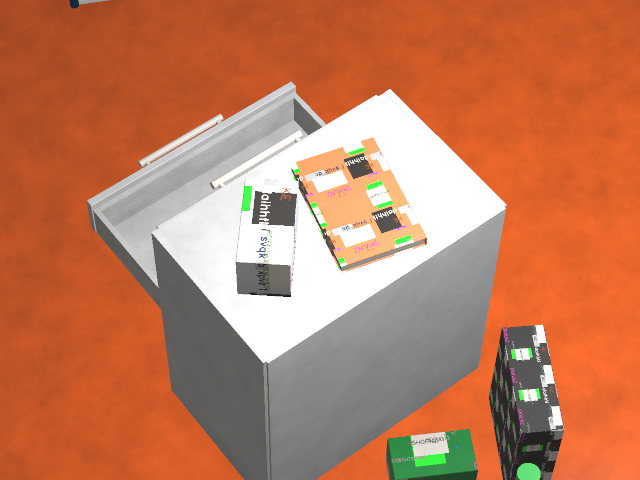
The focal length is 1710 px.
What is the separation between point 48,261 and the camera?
270.3cm

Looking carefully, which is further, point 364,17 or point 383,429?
point 364,17

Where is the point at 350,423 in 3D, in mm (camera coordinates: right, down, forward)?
(43, 260, 2429)

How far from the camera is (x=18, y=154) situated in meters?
2.821

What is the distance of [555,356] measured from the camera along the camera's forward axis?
8.579 ft

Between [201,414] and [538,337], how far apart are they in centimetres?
50.5

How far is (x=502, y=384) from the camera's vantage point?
2.436 metres

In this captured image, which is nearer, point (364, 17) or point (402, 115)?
point (402, 115)

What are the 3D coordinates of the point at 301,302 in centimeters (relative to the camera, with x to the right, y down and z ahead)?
(-2.3, 7.9, 216.9)

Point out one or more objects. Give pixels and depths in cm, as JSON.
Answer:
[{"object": "book", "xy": [358, 205], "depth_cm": 223.4}]

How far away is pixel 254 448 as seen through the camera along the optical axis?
235.9 centimetres

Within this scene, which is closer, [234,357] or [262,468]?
[234,357]

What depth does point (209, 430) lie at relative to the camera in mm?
2513

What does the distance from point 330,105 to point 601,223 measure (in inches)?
19.54

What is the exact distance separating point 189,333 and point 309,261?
0.749 feet

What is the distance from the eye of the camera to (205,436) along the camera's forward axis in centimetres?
253.3

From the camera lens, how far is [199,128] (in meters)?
2.582

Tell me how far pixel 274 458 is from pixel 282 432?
0.061 m
